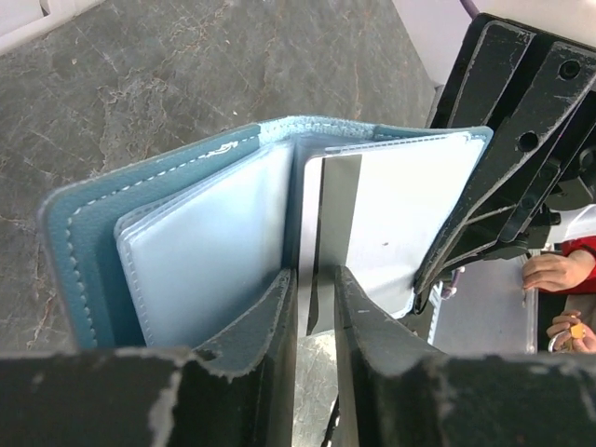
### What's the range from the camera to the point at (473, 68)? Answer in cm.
18.1 centimetres

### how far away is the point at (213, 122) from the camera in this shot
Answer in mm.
287 millimetres

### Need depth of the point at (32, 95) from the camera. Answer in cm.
20.5 centimetres

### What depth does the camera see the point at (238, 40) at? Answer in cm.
31.9 centimetres

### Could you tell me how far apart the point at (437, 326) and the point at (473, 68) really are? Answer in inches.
15.2 inches

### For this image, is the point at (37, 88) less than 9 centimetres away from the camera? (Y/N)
N

